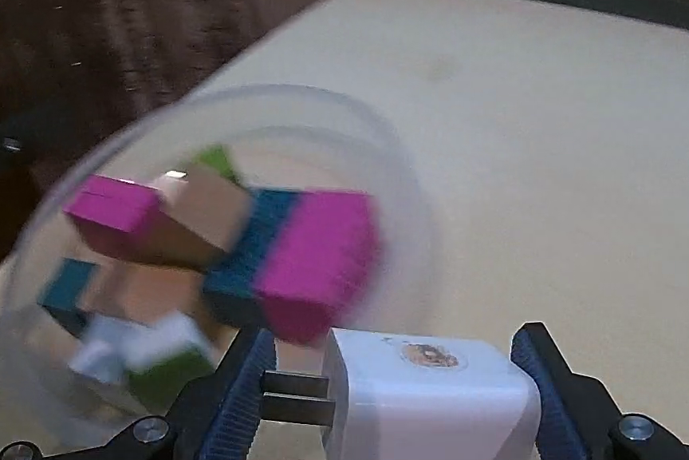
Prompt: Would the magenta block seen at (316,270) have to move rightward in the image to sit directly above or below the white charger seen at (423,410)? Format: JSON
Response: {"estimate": "yes"}

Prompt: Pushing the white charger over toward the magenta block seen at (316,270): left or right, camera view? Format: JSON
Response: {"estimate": "left"}

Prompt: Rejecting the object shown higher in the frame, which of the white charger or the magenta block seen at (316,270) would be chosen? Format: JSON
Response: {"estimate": "the white charger"}

